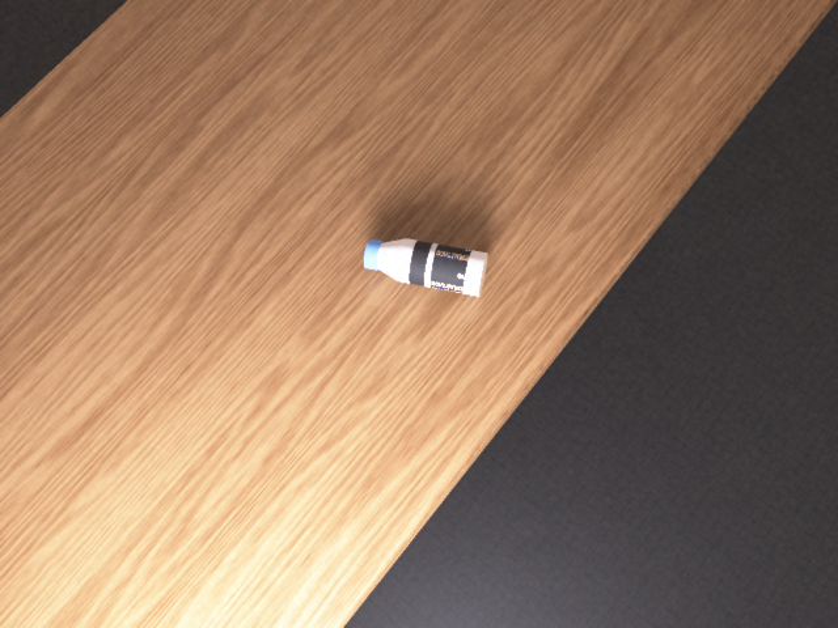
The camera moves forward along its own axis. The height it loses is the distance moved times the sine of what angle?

69°

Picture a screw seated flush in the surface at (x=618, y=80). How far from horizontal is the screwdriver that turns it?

90°

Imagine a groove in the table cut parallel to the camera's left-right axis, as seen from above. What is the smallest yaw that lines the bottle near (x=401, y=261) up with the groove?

13°

